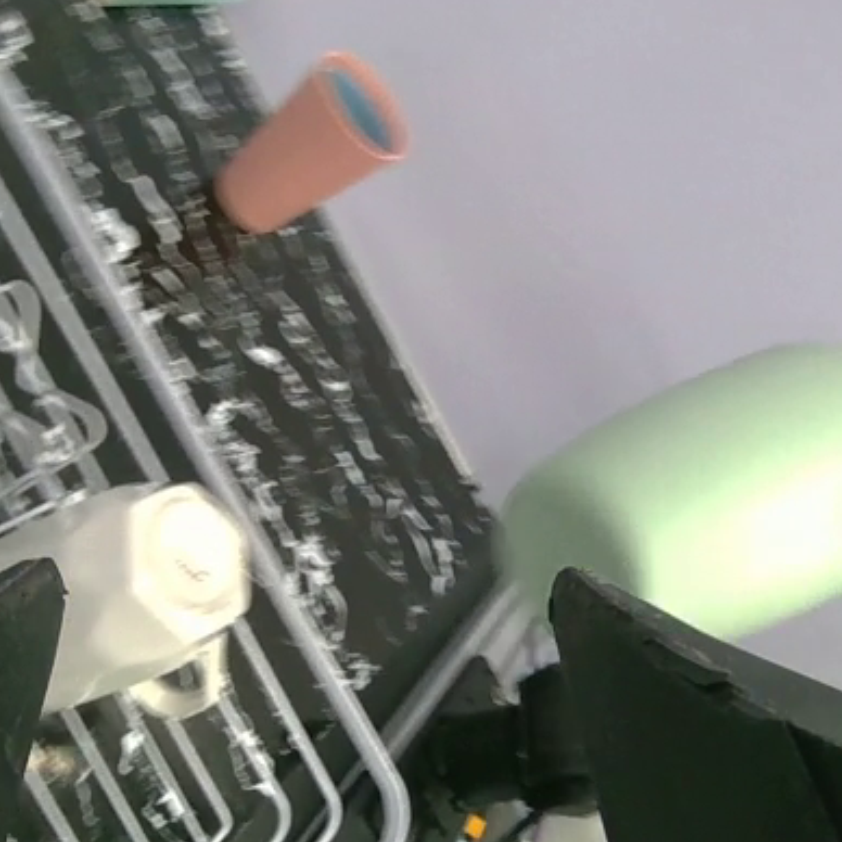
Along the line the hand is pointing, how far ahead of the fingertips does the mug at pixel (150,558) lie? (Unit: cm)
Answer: ~9.5 cm
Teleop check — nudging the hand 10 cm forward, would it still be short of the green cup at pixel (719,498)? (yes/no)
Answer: no
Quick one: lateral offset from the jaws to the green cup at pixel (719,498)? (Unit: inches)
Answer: 3.9 in right
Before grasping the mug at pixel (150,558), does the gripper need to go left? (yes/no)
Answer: yes
